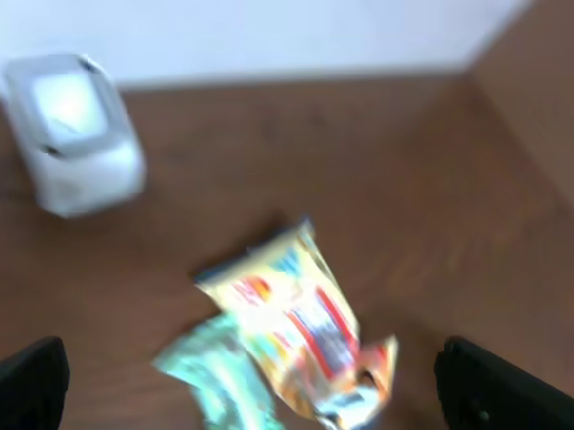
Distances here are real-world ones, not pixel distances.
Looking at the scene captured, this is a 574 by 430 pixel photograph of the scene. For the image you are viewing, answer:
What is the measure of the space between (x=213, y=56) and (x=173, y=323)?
0.313 meters

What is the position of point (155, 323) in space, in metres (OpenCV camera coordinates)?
(-0.120, 0.099, 0.355)

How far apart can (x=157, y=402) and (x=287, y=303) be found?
140 mm

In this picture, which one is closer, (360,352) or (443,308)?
(360,352)

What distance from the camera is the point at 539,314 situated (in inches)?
23.54

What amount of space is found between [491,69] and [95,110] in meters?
0.784

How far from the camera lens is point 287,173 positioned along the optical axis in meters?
0.510

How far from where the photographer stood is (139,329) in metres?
0.346

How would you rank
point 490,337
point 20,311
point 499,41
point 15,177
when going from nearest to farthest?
point 20,311
point 15,177
point 490,337
point 499,41

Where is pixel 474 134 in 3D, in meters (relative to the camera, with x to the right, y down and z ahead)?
(0.335, -0.146, 0.756)

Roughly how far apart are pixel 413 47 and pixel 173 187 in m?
0.496

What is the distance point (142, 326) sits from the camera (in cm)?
34.9

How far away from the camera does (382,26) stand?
59.9 centimetres

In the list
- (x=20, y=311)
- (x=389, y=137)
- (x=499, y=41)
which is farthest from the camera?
(x=499, y=41)

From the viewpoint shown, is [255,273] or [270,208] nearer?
[255,273]

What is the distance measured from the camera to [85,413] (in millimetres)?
299

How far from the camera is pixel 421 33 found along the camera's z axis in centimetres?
67.0

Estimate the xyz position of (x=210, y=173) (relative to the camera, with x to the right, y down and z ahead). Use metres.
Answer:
(-0.089, -0.048, 0.459)

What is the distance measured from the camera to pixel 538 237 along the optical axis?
0.689 metres

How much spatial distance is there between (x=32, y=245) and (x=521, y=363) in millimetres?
581

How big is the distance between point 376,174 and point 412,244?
0.108 meters

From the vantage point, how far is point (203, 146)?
0.473 m

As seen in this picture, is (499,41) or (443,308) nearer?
(443,308)
